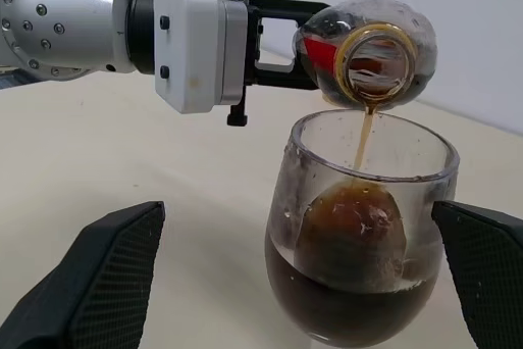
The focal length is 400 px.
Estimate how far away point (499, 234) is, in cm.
7.6
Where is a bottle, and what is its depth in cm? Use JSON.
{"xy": [390, 37], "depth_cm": 14.4}
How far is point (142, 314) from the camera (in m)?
0.085
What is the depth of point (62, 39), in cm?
21.2
